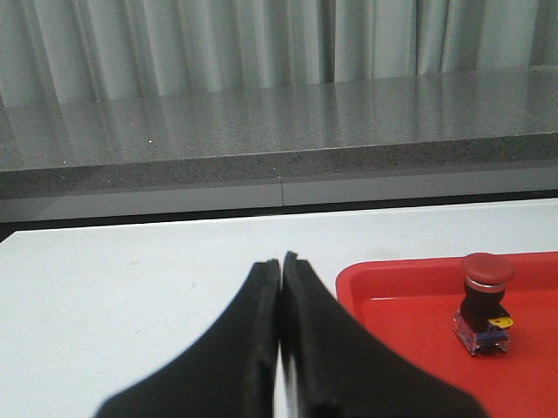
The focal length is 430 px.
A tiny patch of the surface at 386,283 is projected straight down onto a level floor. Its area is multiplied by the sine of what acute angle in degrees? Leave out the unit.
20
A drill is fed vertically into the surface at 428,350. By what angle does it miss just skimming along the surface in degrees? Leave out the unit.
89
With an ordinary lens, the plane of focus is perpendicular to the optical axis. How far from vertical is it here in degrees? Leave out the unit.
25
